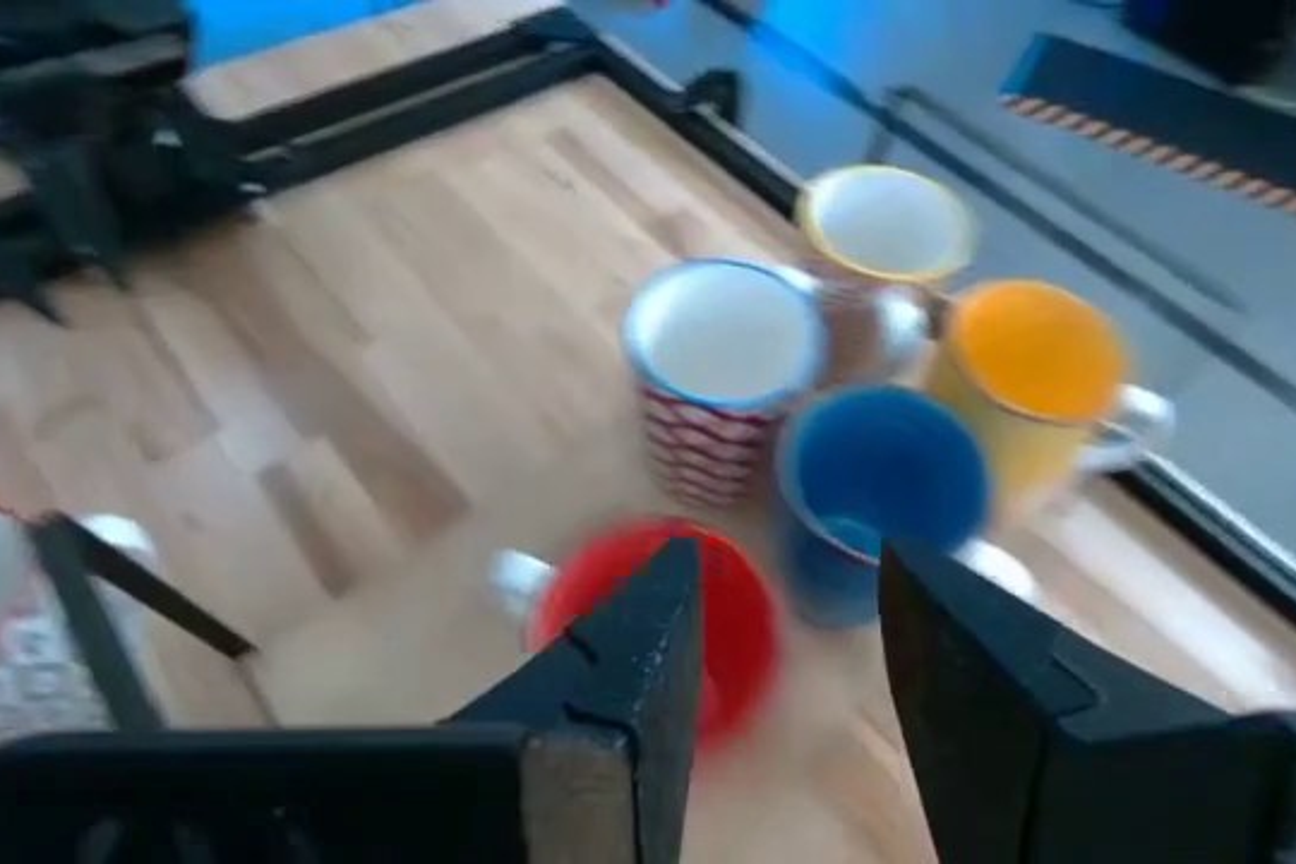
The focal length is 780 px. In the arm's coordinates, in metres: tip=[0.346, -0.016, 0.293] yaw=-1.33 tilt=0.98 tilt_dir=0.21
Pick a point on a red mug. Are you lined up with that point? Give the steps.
Red mug: pixel (740, 637)
Going straight down, the gripper lands at: (717, 857)
Offset right in the picture ≈ 0.002 m
Offset up in the picture ≈ 0.056 m
Picture right, in the arm's axes = (cos(yaw), sin(yaw)) = (cos(-1.33), sin(-1.33)) = (0.238, -0.971)
Picture up, in the arm's axes = (-sin(yaw), cos(yaw)) = (0.971, 0.238)
Move = offset right · picture right + offset up · picture up = 0.002 · (0.238, -0.971) + 0.056 · (0.971, 0.238) = (0.055, 0.011) m
Target = tip + move = (0.346, -0.016) + (0.055, 0.011) = (0.401, -0.005) m
Length of the move = √(0.055² + 0.011²) = 0.056 m
Lined up (within 0.02 m)? 0.056 ≥ 0.02, so no
